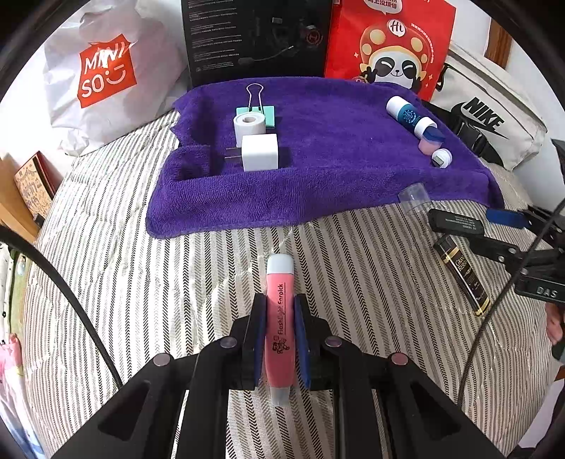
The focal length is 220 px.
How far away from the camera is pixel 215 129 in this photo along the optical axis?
20.6cm

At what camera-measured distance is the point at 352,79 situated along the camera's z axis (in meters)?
0.255

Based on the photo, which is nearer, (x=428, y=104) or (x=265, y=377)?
(x=265, y=377)

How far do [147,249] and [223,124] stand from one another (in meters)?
0.162

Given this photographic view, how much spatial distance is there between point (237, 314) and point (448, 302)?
0.509 ft

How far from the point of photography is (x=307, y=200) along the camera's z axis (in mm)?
141

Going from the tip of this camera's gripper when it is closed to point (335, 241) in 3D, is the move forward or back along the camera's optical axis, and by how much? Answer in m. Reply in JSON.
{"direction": "forward", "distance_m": 0.019}

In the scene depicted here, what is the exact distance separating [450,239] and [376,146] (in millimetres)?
127

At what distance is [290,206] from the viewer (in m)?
0.142

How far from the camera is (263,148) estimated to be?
154 mm

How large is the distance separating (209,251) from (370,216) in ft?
0.410

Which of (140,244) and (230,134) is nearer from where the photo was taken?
(140,244)

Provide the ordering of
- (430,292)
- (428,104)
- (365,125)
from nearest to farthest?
(430,292) → (365,125) → (428,104)

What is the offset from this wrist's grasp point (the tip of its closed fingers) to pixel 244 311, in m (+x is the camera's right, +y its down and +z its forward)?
(-0.021, 0.005, -0.005)

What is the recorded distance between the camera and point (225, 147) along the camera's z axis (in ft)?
0.635

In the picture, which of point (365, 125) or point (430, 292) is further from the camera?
point (365, 125)

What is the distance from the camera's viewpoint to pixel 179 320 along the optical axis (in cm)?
12.0

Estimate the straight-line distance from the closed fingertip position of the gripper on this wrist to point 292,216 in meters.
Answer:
0.058

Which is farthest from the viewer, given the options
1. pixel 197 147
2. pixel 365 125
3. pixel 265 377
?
pixel 365 125

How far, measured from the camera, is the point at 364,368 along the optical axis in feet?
0.199

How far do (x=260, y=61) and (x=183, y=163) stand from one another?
0.770 feet

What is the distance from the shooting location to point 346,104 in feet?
0.830

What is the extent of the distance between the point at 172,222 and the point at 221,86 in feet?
0.683

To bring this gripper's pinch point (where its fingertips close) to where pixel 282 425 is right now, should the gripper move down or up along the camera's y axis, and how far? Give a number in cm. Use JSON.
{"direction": "down", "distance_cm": 6.6}

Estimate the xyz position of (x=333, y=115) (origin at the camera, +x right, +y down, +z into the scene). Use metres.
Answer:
(0.069, -0.164, 0.233)

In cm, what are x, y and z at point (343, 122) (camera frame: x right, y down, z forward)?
(7.9, -15.0, 22.5)

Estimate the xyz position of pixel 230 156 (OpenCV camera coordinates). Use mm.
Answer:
(-45, -82, 186)
